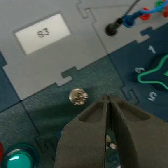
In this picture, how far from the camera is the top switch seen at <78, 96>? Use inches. 7.2 inches.
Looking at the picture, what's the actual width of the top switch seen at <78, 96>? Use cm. 1.9 centimetres.
